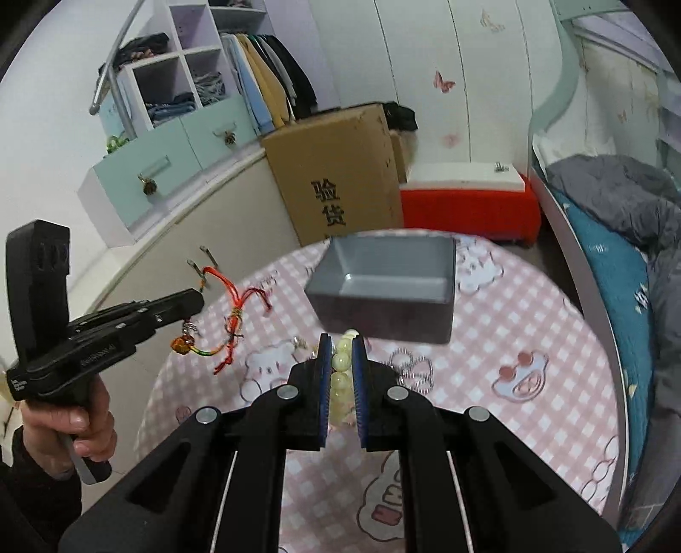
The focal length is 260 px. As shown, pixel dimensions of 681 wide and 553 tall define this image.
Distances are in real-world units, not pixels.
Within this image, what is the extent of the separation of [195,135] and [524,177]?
1668 millimetres

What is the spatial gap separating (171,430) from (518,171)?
180.6 cm

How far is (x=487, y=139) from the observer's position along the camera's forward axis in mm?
1182

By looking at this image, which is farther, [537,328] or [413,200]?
[413,200]

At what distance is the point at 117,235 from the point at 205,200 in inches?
13.99

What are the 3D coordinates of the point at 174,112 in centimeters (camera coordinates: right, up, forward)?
(-58.9, 59.1, 66.3)

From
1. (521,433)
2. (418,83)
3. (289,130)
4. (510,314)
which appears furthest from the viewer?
(418,83)

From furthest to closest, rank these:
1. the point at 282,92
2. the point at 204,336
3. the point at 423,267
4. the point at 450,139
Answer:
the point at 450,139 → the point at 282,92 → the point at 204,336 → the point at 423,267

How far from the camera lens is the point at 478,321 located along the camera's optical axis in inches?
9.89

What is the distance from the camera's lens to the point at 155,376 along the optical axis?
611mm

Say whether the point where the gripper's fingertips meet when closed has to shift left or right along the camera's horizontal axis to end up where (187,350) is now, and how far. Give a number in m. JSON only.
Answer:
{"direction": "left", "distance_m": 0.111}

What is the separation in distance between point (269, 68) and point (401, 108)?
0.674 metres

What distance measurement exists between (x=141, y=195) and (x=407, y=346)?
845mm

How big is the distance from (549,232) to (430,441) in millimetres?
1761

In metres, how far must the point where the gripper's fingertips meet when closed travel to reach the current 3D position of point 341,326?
0.151

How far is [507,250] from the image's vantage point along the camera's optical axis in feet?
4.095

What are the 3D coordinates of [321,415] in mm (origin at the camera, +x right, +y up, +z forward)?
(-5, -39, 67)

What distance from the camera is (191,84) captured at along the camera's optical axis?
0.683m

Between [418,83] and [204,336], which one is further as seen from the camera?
[418,83]

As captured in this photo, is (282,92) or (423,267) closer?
(423,267)

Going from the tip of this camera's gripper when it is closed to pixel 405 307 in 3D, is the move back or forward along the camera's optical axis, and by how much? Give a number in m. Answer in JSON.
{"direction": "forward", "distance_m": 0.093}

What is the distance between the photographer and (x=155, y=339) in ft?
2.057

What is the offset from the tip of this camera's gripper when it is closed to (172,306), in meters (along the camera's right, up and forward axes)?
(-0.118, 0.016, 0.027)

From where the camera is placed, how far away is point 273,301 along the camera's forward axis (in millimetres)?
361

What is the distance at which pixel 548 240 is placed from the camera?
3.917 ft

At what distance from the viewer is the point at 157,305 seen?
0.151 metres

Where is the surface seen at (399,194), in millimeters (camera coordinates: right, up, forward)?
(289, 400, 1207)
